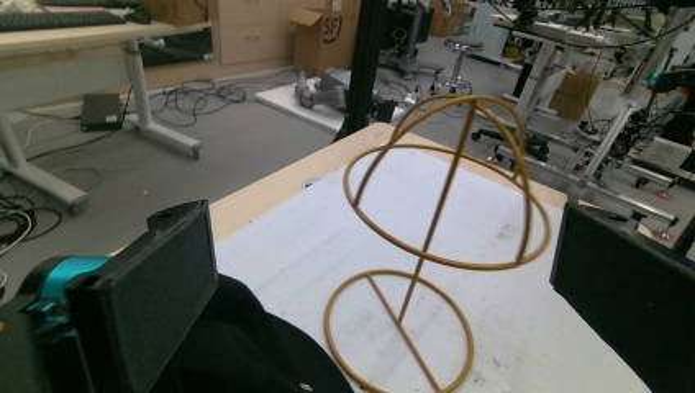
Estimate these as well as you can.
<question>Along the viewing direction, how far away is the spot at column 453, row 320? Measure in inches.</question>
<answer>15.5 inches</answer>
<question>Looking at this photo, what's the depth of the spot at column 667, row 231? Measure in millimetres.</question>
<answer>1794 millimetres</answer>
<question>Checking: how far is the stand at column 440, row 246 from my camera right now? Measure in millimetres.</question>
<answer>497 millimetres</answer>
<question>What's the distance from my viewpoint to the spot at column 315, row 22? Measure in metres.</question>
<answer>2.753 metres</answer>
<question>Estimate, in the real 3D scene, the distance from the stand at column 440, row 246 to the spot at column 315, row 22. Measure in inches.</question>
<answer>106.0 inches</answer>
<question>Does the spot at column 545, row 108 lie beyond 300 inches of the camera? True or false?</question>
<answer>False</answer>
